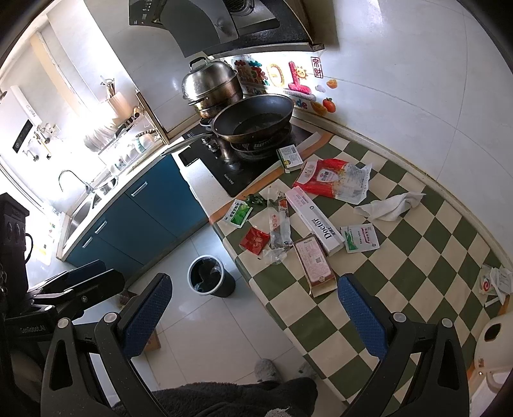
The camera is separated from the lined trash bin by 121.7 centimetres.
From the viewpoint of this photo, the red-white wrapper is 55.1 centimetres away.
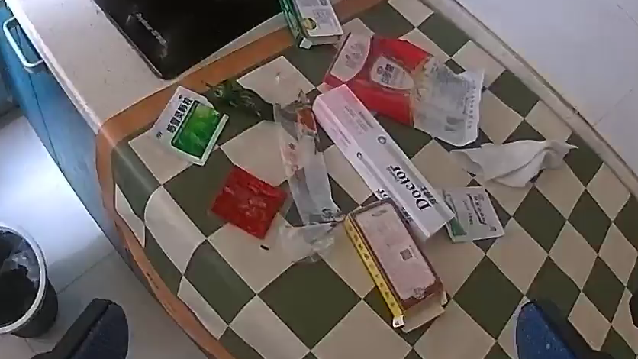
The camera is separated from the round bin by 89.5 centimetres.
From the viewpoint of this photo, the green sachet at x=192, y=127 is 51.5 centimetres away.
